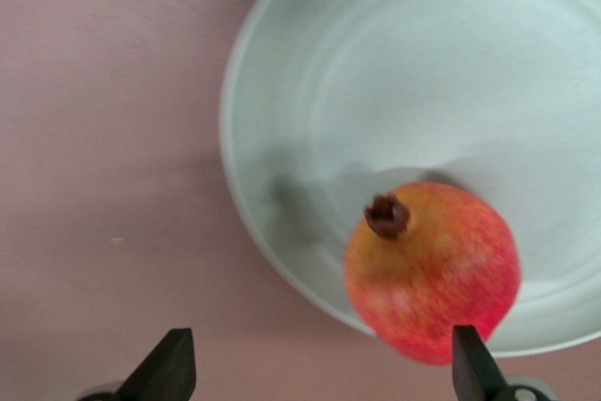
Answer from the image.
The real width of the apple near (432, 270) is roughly 2.9 in.
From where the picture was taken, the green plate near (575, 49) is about 7.1 in away.
